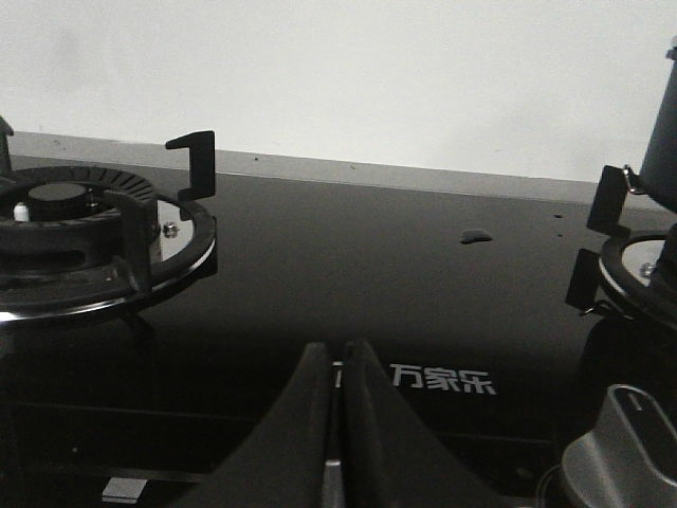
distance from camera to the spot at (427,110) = 54.3cm
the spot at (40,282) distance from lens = 27.3cm
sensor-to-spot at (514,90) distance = 53.4cm
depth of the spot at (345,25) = 51.2cm
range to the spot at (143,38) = 51.7cm
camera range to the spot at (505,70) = 52.7cm
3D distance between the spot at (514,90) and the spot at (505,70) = 2.3cm
